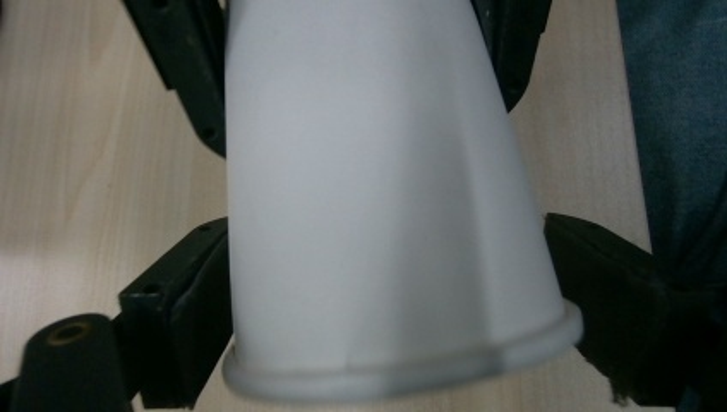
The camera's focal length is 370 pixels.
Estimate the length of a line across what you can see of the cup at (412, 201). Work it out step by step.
True size ≈ 5.8 cm
Edge pixels: (228, 201), (534, 201)
Size in the image = 534 - 228 = 306 px
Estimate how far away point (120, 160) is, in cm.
18.9
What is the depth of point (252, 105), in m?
0.069
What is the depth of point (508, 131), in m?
0.071
